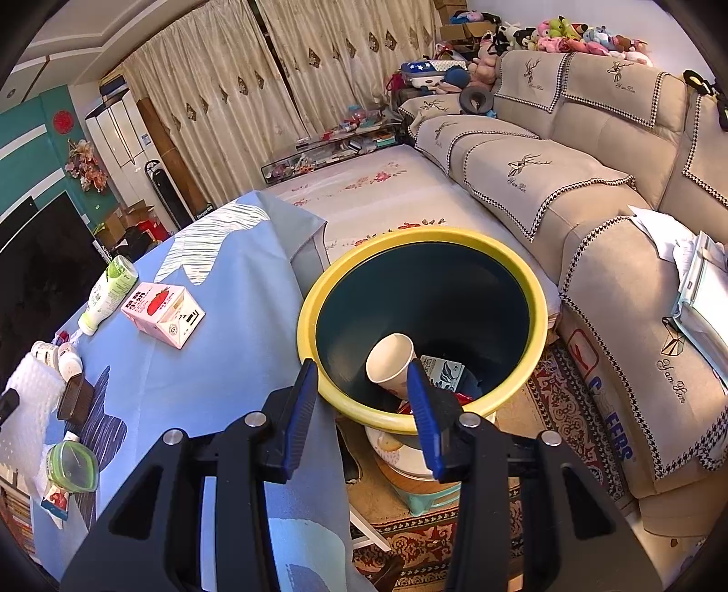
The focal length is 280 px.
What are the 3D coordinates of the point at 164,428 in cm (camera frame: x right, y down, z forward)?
(-15.8, 10.5, 16.5)

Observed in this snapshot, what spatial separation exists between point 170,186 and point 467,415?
103.94 inches

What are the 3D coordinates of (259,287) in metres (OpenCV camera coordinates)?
(-0.103, -0.010, 0.270)

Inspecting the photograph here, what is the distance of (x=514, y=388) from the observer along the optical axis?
0.168 metres

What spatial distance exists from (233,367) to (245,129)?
2.754m

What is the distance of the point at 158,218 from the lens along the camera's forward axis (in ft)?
6.324

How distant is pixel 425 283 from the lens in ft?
1.156

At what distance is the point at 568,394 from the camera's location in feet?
2.238

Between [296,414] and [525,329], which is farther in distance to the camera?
[525,329]

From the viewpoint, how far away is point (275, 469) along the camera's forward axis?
6.1 cm

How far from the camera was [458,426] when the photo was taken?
0.073 metres

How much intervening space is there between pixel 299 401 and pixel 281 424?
13mm

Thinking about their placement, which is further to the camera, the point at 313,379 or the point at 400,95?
the point at 400,95

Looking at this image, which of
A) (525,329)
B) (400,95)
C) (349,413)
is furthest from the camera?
(400,95)

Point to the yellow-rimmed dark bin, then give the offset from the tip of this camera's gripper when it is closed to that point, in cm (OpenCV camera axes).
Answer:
(422, 291), offset (8.0, -4.5, 23.2)

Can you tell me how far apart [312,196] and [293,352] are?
1.699 meters

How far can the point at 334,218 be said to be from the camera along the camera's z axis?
56.28 inches

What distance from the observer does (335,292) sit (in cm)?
31.1
